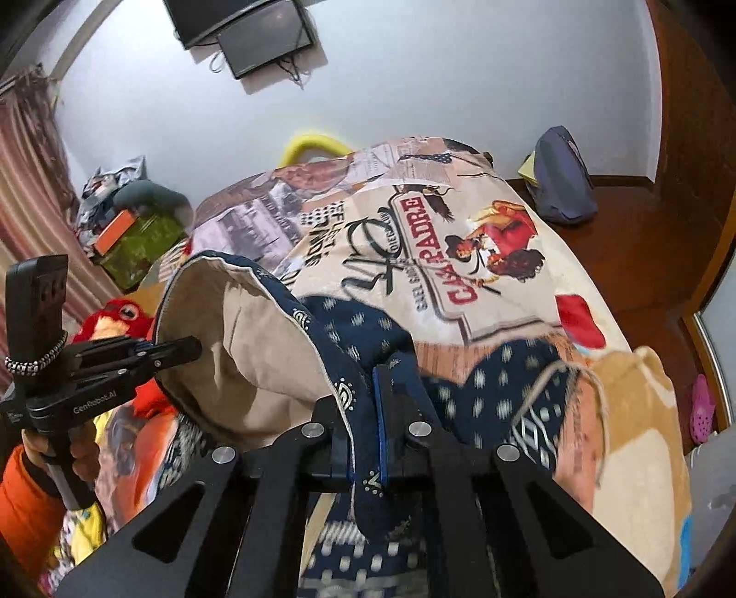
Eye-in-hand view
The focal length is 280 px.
Determine the distance from the red plush toy at 115,317 to the bed at 528,294. Give it in inches. Around 35.1 inches
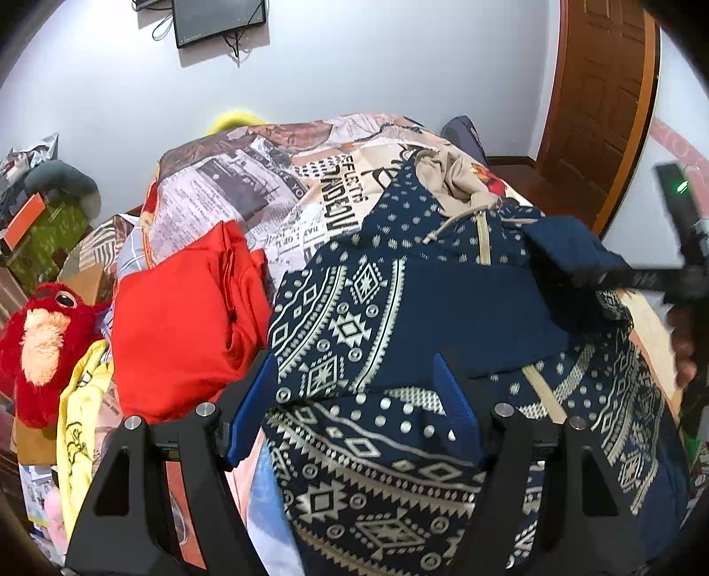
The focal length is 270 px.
Determine the distance from the newspaper-print bedcover at 265,186 to the point at 569,192. Give it in inches. Around 79.3 inches
